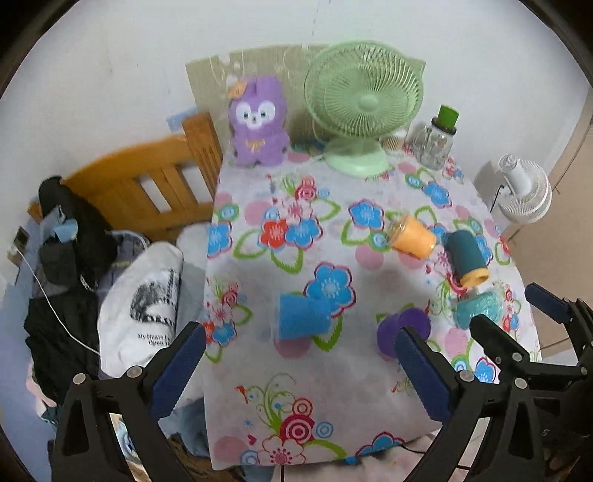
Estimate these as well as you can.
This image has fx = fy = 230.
(1) Find a blue cup and give the pixel.
Solution: (302,321)
(2) Need depth of the turquoise cup near (478,310) from the camera. Roughly is fine.
Solution: roughly 28 cm
